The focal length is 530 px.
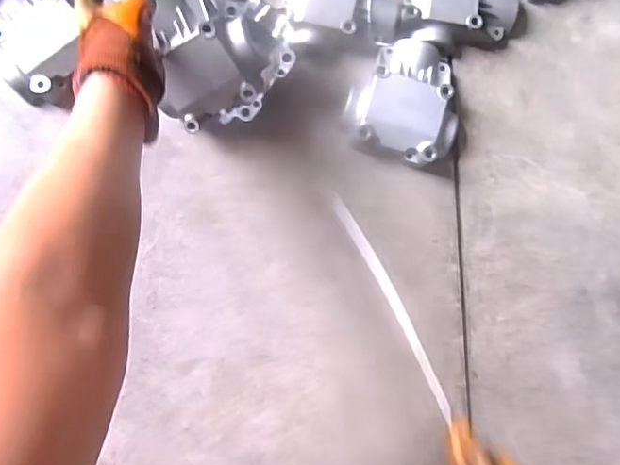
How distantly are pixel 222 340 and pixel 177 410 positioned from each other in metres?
0.089

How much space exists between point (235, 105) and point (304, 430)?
380 millimetres

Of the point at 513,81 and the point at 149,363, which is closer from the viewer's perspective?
the point at 149,363

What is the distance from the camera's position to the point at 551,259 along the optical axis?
65.7cm

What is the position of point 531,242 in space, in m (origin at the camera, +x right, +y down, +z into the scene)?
(0.266, 0.010, 0.657)

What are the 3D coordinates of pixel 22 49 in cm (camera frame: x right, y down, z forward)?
(-33.9, -21.6, 58.4)

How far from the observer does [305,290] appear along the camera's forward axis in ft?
2.094

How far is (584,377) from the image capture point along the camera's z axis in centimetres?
65.4

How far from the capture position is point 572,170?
26.47 inches

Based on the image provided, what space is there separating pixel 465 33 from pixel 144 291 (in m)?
0.496

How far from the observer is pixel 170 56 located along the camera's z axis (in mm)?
547

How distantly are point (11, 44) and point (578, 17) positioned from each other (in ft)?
2.354

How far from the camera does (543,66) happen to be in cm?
68.3

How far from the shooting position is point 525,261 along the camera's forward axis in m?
0.654

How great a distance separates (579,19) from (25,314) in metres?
0.744

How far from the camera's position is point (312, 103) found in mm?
638

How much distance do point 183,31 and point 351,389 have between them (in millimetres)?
456

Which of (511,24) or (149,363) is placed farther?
(511,24)

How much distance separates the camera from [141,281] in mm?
604

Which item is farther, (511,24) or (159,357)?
(511,24)

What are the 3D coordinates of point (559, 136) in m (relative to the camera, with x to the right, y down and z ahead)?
(0.314, -0.124, 0.677)
